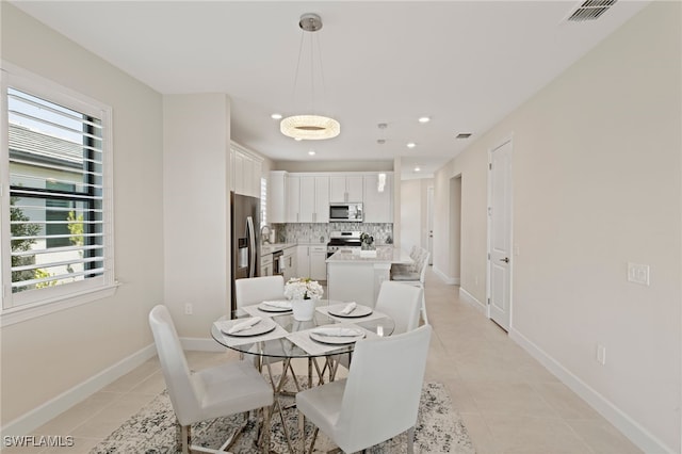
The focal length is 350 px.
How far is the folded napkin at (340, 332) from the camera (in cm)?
197.9
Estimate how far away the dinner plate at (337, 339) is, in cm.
191.1
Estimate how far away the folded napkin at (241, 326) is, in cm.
209.1
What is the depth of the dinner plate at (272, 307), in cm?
250.4
